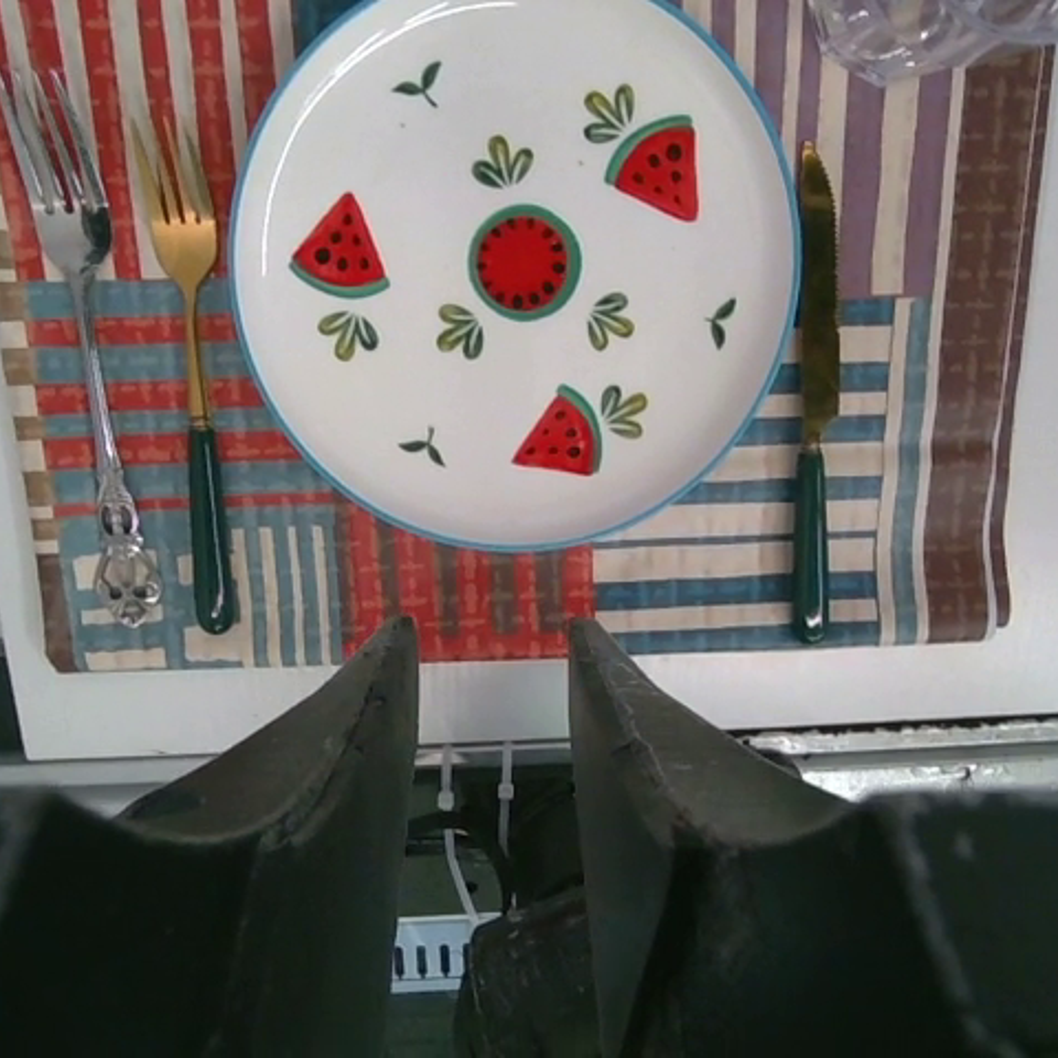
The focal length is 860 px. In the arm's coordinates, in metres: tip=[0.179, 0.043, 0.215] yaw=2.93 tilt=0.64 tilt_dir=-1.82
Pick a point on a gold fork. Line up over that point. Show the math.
Gold fork: at (175, 186)
Spot straight below the gripper: (484, 460)
Gap right in the image ≈ -0.112 m
Gap up in the image ≈ 0.104 m
Image right, in the arm's axes = (cos(yaw), sin(yaw)) = (cos(2.93), sin(2.93)) = (-0.978, 0.210)
Image up, in the arm's axes = (-sin(yaw), cos(yaw)) = (-0.210, -0.978)
Move = gap right * image right + gap up * image up = -0.112 * (-0.978, 0.210) + 0.104 * (-0.210, -0.978) = (0.088, -0.125) m
New position = tip + move = (0.179, 0.043) + (0.088, -0.125) = (0.267, -0.082) m
Length of the move = sqrt(0.088^2 + (-0.125)^2) = 0.153 m
Already lined up (within 0.02 m)? 0.153 >= 0.02, so no
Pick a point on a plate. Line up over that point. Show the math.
Plate: at (519, 230)
Spot straight below the gripper: (484, 460)
Gap right in the image ≈ 0.014 m
Gap up in the image ≈ 0.086 m
Image right, in the arm's axes = (cos(yaw), sin(yaw)) = (cos(2.93), sin(2.93)) = (-0.978, 0.210)
Image up, in the arm's axes = (-sin(yaw), cos(yaw)) = (-0.210, -0.978)
Move = gap right * image right + gap up * image up = 0.014 * (-0.978, 0.210) + 0.086 * (-0.210, -0.978) = (-0.032, -0.081) m
New position = tip + move = (0.179, 0.043) + (-0.032, -0.081) = (0.147, -0.038) m
Length of the move = sqrt((-0.032)^2 + (-0.081)^2) = 0.087 m
Already lined up (within 0.02 m)? 0.087 >= 0.02, so no
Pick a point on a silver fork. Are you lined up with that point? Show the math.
Silver fork: at (71, 225)
Spot straight below the gripper: (484, 460)
Gap right in the image ≈ -0.151 m
Gap up in the image ≈ 0.089 m
Image right, in the arm's axes = (cos(yaw), sin(yaw)) = (cos(2.93), sin(2.93)) = (-0.978, 0.210)
Image up, in the arm's axes = (-sin(yaw), cos(yaw)) = (-0.210, -0.978)
Move = gap right * image right + gap up * image up = -0.151 * (-0.978, 0.210) + 0.089 * (-0.210, -0.978) = (0.129, -0.119) m
New position = tip + move = (0.179, 0.043) + (0.129, -0.119) = (0.308, -0.076) m
Length of the move = sqrt(0.129^2 + (-0.119)^2) = 0.176 m
Lined up (within 0.02 m)? 0.176 >= 0.02, so no
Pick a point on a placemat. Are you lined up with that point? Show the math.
Placemat: at (933, 155)
Spot straight below the gripper: (484, 460)
Gap right in the image ≈ 0.174 m
Gap up in the image ≈ 0.114 m
Image right, in the arm's axes = (cos(yaw), sin(yaw)) = (cos(2.93), sin(2.93)) = (-0.978, 0.210)
Image up, in the arm's axes = (-sin(yaw), cos(yaw)) = (-0.210, -0.978)
Move = gap right * image right + gap up * image up = 0.174 * (-0.978, 0.210) + 0.114 * (-0.210, -0.978) = (-0.194, -0.075) m
New position = tip + move = (0.179, 0.043) + (-0.194, -0.075) = (-0.015, -0.032) m
Length of the move = sqrt((-0.194)^2 + (-0.075)^2) = 0.208 m
Lined up (within 0.02 m)? 0.208 >= 0.02, so no
